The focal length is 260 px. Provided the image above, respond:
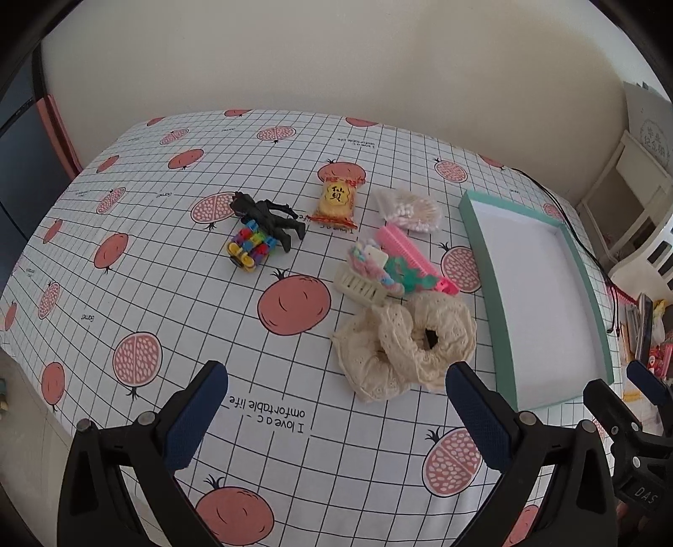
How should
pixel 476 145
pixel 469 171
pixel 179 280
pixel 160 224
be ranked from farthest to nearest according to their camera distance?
pixel 476 145 → pixel 469 171 → pixel 160 224 → pixel 179 280

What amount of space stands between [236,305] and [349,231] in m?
0.146

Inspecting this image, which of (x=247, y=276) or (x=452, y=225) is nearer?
(x=247, y=276)

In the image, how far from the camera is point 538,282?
0.894 feet

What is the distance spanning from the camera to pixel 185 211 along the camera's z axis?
0.947ft

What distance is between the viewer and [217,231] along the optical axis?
0.274 meters

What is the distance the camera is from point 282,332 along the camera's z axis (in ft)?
0.730

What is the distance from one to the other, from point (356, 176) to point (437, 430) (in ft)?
1.063

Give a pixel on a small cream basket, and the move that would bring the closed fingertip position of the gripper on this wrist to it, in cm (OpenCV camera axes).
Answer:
[362, 288], offset (2.5, -3.5, 10.3)

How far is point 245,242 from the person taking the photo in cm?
23.3

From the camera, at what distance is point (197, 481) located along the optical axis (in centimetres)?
14.9

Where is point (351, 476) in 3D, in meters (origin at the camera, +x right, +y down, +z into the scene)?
(0.013, 0.149, 0.166)

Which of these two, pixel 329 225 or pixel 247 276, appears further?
pixel 329 225

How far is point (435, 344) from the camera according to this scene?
185 millimetres

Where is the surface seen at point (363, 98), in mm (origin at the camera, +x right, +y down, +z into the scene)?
(68, -467, 504)

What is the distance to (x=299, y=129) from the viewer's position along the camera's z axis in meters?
0.406

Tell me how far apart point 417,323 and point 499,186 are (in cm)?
37.6

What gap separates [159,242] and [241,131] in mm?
281

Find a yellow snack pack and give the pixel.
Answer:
(337,200)

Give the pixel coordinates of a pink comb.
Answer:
[414,257]

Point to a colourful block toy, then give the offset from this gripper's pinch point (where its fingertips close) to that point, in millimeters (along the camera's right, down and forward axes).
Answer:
[250,248], offset (-78, -72, 98)

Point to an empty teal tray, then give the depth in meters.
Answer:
(490, 295), 0.243 meters
